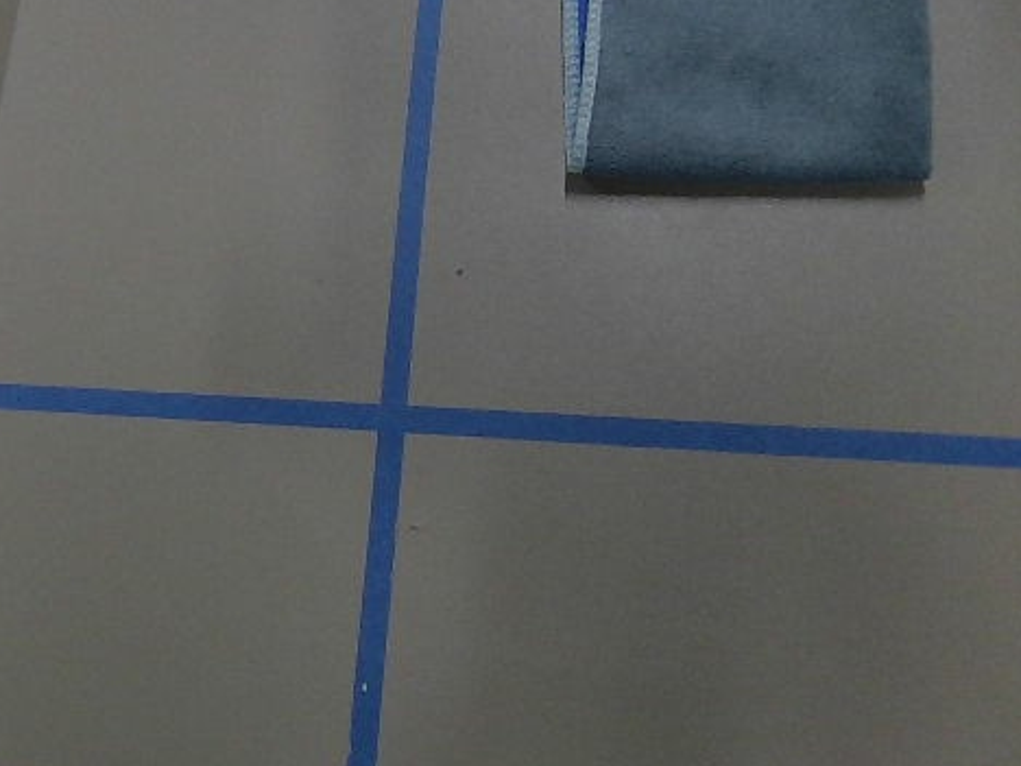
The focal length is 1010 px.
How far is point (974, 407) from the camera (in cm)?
33.6
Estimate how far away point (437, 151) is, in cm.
39.4
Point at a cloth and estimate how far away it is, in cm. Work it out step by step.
Location: (749, 46)
Edges: (563, 21), (926, 14)
Apparent span = √((926 - 563)² + (21 - 14)²) = 363 px
Physical span ≈ 12.9 cm
Distance = focal length · physical span / apparent span = 1010 · 12.9 / 363 = 35.9 cm
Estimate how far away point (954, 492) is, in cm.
33.0
